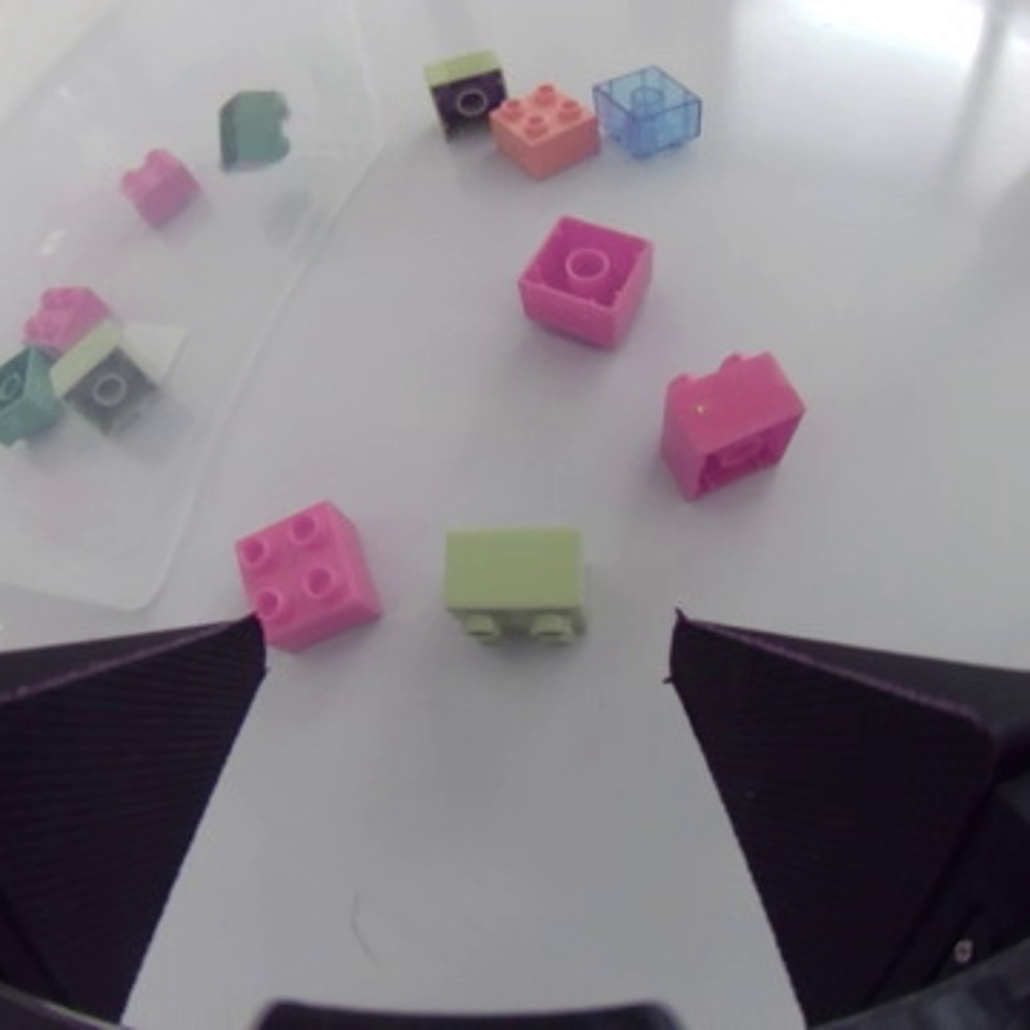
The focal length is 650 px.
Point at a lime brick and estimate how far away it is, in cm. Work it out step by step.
Pixel: (516, 582)
Endpoints: (444, 585), (582, 585)
Size in pixels = 582 − 444 = 138 px
Real size ≈ 3.1 cm
Distance from the camera = focal length × real size / size in pixels = 650 × 3.1 / 138 = 14.6 cm
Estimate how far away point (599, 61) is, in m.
0.264
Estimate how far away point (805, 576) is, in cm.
15.6
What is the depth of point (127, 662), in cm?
6.5
